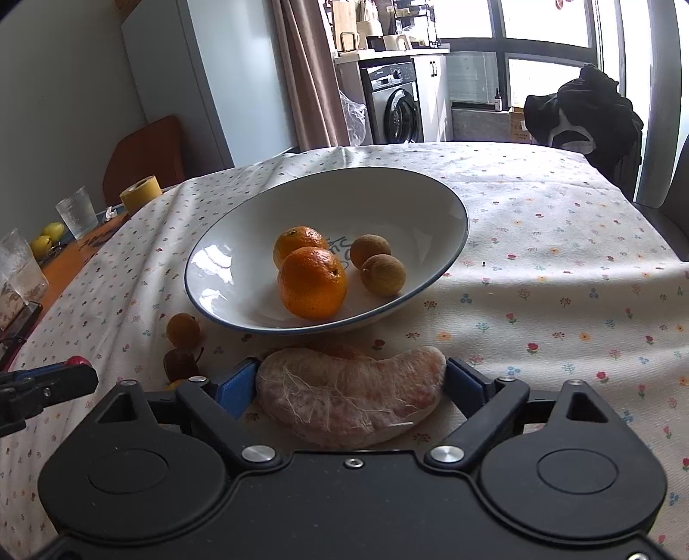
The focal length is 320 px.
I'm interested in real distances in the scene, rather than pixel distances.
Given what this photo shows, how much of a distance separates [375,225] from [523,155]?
0.907 feet

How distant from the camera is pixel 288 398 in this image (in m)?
0.128

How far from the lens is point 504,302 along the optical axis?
182 mm

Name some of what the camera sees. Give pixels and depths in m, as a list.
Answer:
- oranges (311,282): 0.175 m
- bowl (241,224): 0.271 m
- large peeled citrus segment (351,394): 0.133 m

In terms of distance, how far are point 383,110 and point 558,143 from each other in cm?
97.6

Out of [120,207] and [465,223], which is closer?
[465,223]

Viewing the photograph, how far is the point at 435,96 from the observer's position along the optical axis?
2028 mm

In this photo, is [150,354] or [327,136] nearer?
[150,354]

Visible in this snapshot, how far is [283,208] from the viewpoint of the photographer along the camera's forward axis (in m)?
0.289

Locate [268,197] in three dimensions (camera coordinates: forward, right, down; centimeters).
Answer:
(28.9, -8.1, -8.1)

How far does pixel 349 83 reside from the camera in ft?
4.484

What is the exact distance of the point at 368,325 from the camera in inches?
7.43

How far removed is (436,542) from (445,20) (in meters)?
3.005

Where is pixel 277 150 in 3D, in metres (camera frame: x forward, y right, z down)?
(1.095, -0.281, -0.493)

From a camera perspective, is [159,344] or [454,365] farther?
[159,344]

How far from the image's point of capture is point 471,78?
217.3cm

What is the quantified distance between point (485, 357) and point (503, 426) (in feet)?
0.325

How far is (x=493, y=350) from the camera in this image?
0.529ft
